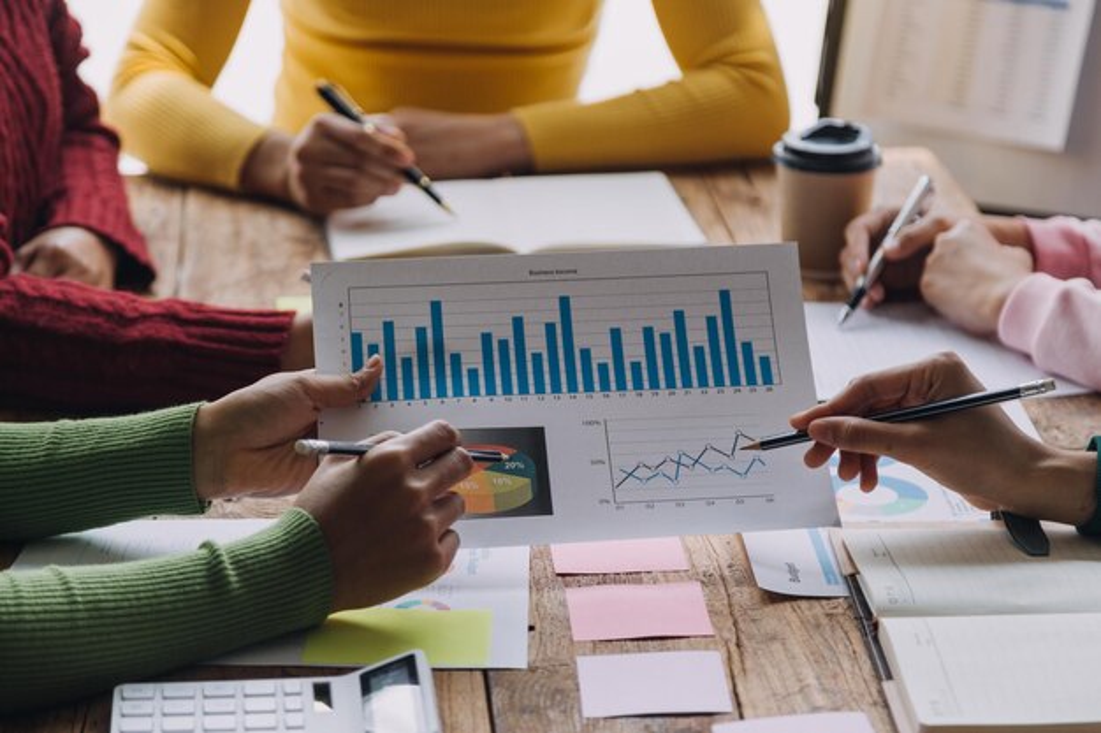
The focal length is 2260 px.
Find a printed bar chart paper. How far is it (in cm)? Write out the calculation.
Position in the image: (590, 385)
Edge pixels: (315, 336), (811, 403)
Size in pixels = sqrt((811 - 315)^2 + (403 - 336)^2) = 501 px
True size: about 29.5 cm
Depth = focal length * true size / size in pixels = 2260 * 29.5 / 501 = 133.1 cm
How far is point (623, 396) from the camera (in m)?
1.336
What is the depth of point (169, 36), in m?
1.955
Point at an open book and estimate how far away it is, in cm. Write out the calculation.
Position in the image: (519, 218)
Edge pixels: (329, 229), (685, 208)
Size in pixels = sqrt((685 - 329)^2 + (229 - 208)^2) = 357 px
True size: about 27.8 cm
Depth = focal length * true size / size in pixels = 2260 * 27.8 / 357 = 176.0 cm
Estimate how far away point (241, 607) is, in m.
1.221
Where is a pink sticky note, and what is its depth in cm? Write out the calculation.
Position in the image: (653, 684)
Edge pixels: (579, 686), (725, 682)
Size in pixels = sqrt((725 - 579)^2 + (686 - 682)^2) = 146 px
True size: about 7.8 cm
Depth = focal length * true size / size in pixels = 2260 * 7.8 / 146 = 120.7 cm
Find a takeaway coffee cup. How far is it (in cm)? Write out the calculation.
Position in the image: (823, 188)
Edge pixels: (809, 276), (836, 120)
Size in pixels = sqrt((836 - 809)^2 + (276 - 120)^2) = 158 px
True size: about 12.0 cm
Depth = focal length * true size / size in pixels = 2260 * 12.0 / 158 = 171.6 cm
